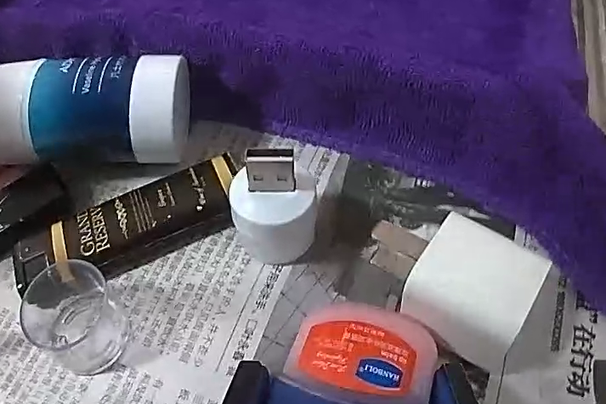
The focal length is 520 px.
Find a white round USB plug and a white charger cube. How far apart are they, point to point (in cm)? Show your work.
White round USB plug: pixel (273, 211), depth ~ 13.1 cm
White charger cube: pixel (477, 296), depth ~ 11.3 cm
Offset in the image plane ~ 5.2 cm
Depth offset = 13.1 - 11.3 = 1.8 cm
Distance = sqrt(offset in the image plane**2 + depth offset**2) = sqrt(5.2**2 + 1.8**2) = 5.5 cm
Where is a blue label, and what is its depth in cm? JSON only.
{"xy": [77, 113], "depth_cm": 14.0}
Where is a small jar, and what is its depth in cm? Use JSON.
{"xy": [359, 357], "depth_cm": 11.0}
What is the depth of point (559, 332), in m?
0.134
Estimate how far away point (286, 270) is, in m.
0.146
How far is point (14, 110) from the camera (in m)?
0.135
